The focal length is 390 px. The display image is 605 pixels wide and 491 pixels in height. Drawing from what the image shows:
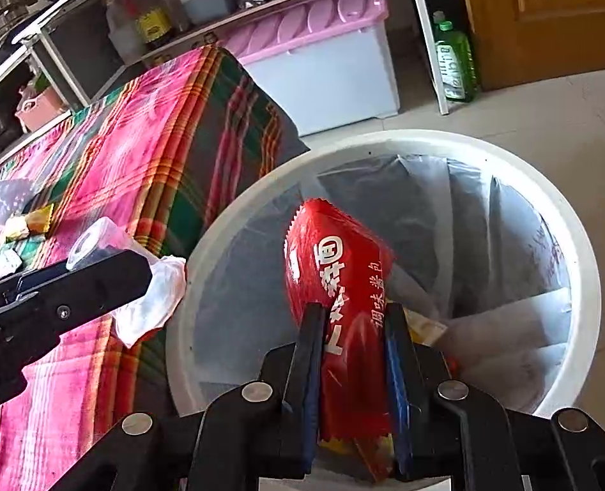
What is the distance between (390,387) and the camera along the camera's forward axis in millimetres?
89

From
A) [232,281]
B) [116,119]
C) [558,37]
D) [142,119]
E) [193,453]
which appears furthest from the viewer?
[558,37]

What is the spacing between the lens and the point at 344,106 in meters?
1.038

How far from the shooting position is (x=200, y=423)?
0.257 feet

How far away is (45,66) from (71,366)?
44.20 inches

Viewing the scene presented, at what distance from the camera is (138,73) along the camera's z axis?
126.2cm

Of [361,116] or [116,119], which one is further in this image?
[361,116]

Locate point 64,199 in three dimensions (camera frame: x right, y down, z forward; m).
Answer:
(-0.230, -0.039, 0.327)

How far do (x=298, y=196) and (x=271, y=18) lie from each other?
1.017m

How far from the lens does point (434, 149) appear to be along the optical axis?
0.812 feet

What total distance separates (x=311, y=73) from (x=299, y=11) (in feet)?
0.850

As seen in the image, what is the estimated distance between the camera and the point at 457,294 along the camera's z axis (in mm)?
326

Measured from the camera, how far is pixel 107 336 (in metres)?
0.187

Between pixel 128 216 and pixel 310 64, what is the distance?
2.688 feet

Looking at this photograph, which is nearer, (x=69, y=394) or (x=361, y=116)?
(x=69, y=394)

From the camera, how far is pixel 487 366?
9.64 inches

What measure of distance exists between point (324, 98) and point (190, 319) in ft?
2.991

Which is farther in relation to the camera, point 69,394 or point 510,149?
point 510,149

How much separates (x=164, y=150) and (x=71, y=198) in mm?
112

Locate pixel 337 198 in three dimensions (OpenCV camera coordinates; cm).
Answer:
(2.6, -3.5, 29.4)

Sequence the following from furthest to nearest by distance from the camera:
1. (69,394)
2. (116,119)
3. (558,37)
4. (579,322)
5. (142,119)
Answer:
1. (558,37)
2. (116,119)
3. (142,119)
4. (69,394)
5. (579,322)

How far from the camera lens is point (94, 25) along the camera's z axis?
1062mm

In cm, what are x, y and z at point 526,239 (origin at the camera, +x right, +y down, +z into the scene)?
(13.7, -0.2, 21.4)
